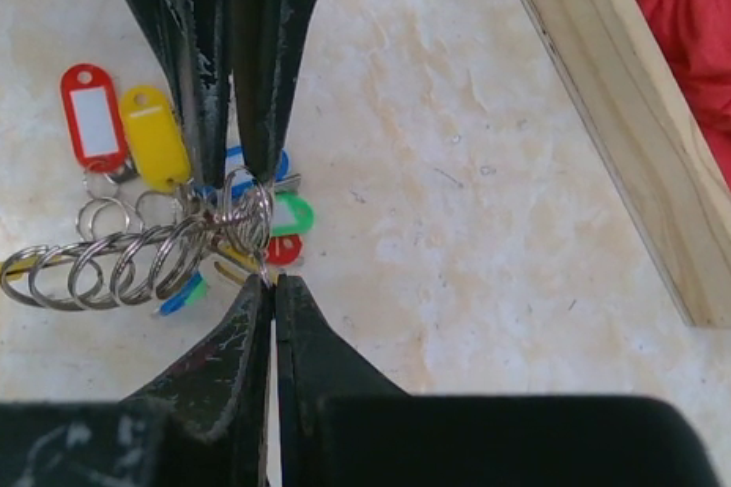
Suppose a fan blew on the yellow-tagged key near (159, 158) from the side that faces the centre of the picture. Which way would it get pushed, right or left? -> left
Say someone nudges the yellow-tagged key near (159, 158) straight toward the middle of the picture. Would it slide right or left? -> right
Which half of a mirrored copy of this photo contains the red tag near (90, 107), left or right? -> right
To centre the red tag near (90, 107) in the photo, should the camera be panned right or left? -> left
